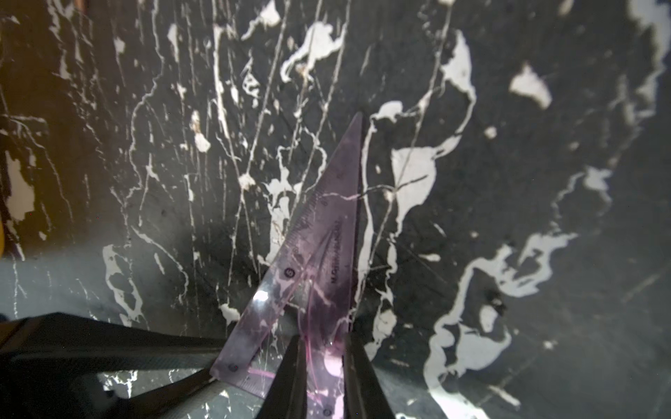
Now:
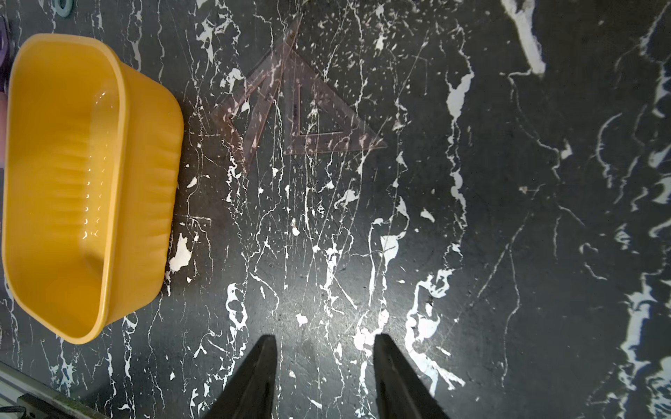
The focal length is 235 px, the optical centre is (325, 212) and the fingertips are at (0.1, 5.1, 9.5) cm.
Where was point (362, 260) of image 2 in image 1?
[347, 208]
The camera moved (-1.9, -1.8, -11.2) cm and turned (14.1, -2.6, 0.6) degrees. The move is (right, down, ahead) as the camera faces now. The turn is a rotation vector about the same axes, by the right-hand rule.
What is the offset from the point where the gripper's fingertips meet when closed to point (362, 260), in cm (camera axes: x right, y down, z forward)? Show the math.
Same point in image 1: (347, 208)
Lens distortion: small
Corrected for the turn = (347, 208) rotated by (-14.1, 2.6, -0.6) degrees = (359, 267)
Shift in y = 267 − 260 = 7 px, too small to triangulate
Estimated depth ≈ 19.6 cm
Right of the camera ≈ 3.1 cm
Down from the camera ≈ 3.7 cm
From the fingertips = (right, down, depth) − fingertips = (3.1, 3.7, 19.6) − (0.1, 5.1, 9.5) = (3.0, -1.4, 10.1) cm
Between the fingers? no
